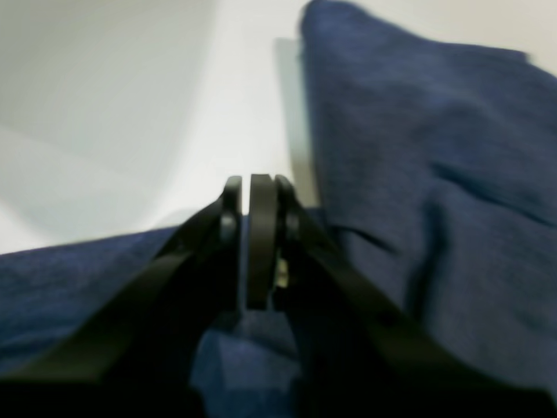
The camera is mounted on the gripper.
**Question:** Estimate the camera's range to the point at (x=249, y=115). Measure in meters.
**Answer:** 0.185

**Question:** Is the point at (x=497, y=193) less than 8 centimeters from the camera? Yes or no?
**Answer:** no

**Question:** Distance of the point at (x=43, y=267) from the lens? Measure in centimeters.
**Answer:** 13.7

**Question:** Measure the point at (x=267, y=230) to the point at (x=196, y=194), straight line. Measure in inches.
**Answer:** 3.3

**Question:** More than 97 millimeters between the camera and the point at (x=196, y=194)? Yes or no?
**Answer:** yes

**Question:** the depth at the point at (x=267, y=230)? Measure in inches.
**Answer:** 3.7

